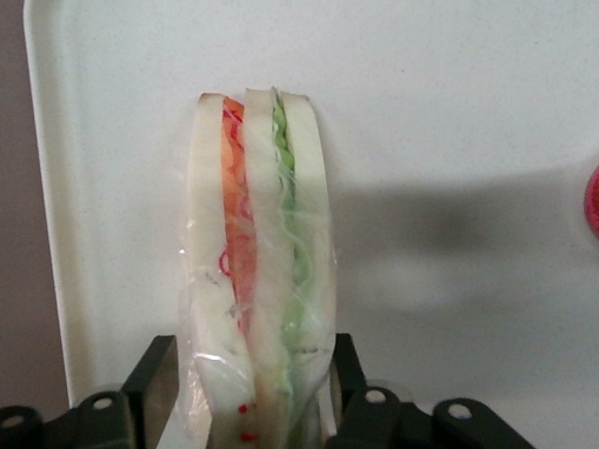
closest to end effector among the wedge at 260,287 and the tray at 467,52: wedge
